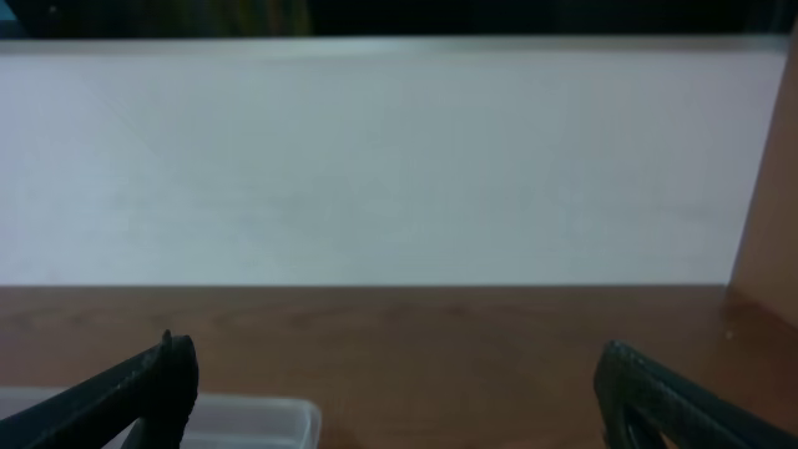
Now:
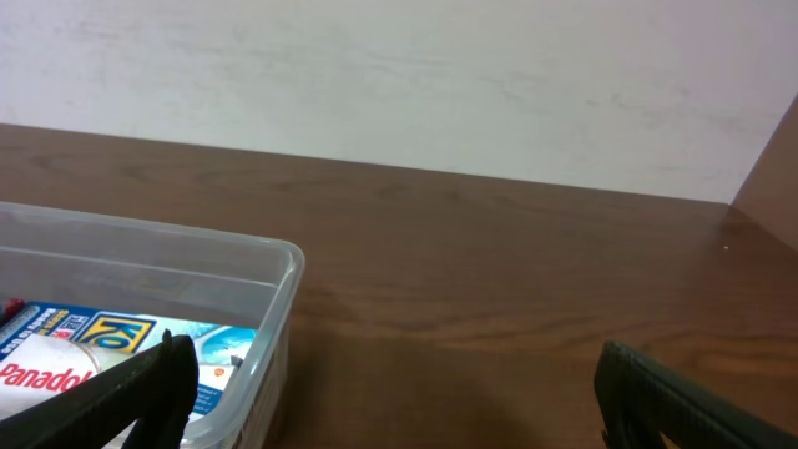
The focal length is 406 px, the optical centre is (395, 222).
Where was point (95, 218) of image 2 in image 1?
hidden
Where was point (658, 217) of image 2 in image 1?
[659, 308]
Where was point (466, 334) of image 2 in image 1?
out of view
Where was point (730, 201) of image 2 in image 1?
[726, 282]
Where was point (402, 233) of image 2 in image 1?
[412, 358]
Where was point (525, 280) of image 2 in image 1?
[535, 395]
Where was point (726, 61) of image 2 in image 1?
[683, 161]
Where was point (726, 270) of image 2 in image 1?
[734, 359]
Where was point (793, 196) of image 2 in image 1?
[783, 274]
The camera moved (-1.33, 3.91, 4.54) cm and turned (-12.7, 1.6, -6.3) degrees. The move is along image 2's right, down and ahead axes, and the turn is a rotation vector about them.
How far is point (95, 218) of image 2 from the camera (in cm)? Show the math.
In image 1: hidden, so can't triangulate
Estimated depth ≈ 25.4 cm
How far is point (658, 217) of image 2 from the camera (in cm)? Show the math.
In image 1: (659, 308)
Lens distortion: small
Without the rotation = (659, 308) rotated by (12.7, -1.6, 6.3) degrees = (630, 243)
Parallax in x = 630 - 658 = -28 px
Pixels from centre = 630 - 395 = 235 px
Depth = (focal length * move right - pixels from centre * move ahead) / parallax = (406 * (-1.33) - 235 * 4.54) / (-28) = (-539.98 - 1066.9) / (-28) = -1606.88 / (-28) = 57.4 cm
